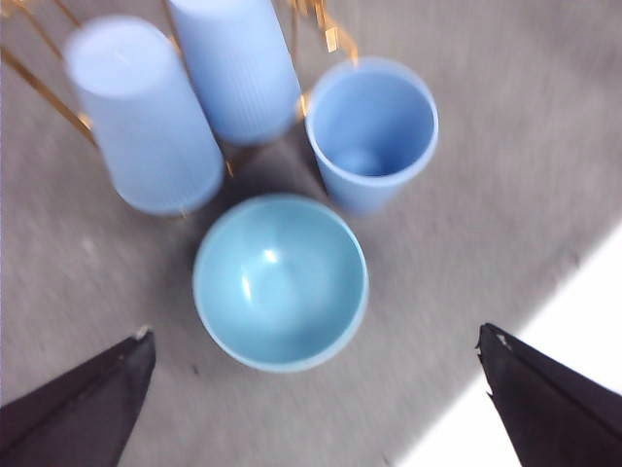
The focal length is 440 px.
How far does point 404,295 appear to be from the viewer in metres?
0.364

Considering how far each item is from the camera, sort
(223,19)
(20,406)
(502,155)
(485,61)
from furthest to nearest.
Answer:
1. (485,61)
2. (502,155)
3. (223,19)
4. (20,406)

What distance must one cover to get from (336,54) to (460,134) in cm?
14.2

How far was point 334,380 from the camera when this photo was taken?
34.4 centimetres

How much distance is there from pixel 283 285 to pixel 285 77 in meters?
0.160

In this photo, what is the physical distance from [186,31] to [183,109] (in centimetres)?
4.7

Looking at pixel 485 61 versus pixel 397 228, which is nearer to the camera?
pixel 397 228

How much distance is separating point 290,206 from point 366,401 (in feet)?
0.526

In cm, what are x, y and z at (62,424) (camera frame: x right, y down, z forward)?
(-4.9, 3.7, 8.5)

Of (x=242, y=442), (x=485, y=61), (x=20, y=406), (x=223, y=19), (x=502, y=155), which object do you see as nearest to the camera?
(x=20, y=406)

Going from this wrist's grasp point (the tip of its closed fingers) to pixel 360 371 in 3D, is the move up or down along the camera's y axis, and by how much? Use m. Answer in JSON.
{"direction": "down", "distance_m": 0.078}

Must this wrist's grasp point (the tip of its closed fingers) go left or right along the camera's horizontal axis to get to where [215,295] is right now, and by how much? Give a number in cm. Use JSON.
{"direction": "left", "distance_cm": 7.5}

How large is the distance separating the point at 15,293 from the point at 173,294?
0.131 m

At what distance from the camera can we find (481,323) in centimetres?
35.7

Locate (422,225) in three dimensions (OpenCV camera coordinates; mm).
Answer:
(90, -8, 382)

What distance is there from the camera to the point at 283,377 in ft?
1.133

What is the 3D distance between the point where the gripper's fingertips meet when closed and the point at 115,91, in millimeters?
199

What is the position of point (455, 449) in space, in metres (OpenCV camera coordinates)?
(0.102, 0.160, 0.329)

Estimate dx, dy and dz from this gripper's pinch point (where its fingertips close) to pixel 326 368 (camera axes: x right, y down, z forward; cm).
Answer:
(0.5, 7.6, 22.4)

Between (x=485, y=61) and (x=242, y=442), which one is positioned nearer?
(x=242, y=442)

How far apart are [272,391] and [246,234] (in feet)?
0.403

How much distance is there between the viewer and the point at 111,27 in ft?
0.853

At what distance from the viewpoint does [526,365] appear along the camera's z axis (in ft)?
0.316

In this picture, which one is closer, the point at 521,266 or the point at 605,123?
the point at 521,266

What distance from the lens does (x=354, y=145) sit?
0.383 m

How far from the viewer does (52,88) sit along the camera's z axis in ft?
1.385

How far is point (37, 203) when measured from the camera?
1.276 feet
